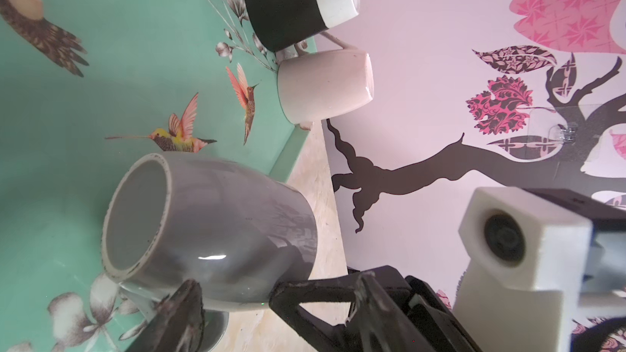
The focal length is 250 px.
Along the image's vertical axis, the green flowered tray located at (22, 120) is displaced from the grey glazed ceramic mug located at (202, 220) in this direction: up.
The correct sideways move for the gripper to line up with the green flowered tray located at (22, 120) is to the left.
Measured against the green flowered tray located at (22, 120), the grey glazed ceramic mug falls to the right in the image.
